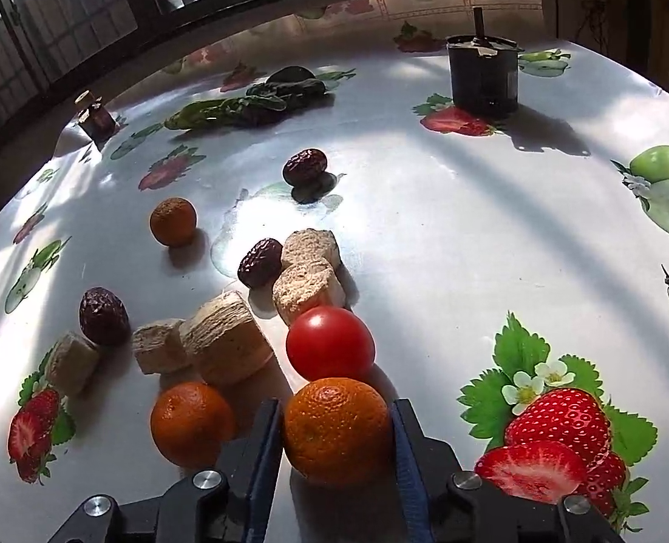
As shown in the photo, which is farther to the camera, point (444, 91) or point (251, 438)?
point (444, 91)

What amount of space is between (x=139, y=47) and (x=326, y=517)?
1458 millimetres

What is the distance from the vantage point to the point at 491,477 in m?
0.100

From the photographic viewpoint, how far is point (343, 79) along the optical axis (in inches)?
15.26

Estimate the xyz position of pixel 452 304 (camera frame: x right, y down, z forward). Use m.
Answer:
(0.050, 0.013, 0.151)

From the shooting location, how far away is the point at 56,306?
0.226m

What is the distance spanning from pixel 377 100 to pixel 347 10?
0.863 feet

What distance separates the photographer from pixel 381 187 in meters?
0.221

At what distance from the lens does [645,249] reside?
0.145 metres

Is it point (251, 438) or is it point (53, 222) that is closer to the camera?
point (251, 438)

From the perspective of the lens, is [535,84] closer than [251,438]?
No

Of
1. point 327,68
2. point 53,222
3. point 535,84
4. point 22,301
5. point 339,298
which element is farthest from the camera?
point 327,68

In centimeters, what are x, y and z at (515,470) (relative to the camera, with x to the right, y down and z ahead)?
(6.0, 6.4, 9.9)

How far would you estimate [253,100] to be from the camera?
33.2 cm

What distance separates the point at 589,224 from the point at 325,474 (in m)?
0.177

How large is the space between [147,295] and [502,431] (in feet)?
0.648

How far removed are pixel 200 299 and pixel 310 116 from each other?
0.217 metres

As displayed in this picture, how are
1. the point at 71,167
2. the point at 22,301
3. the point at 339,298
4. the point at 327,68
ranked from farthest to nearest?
the point at 71,167
the point at 327,68
the point at 22,301
the point at 339,298

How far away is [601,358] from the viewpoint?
116 millimetres

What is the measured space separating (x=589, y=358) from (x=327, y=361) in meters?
0.102

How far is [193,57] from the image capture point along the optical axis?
1.748ft

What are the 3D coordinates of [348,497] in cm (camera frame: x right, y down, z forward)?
(0.5, 7.4, 10.7)

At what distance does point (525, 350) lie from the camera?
0.128 meters
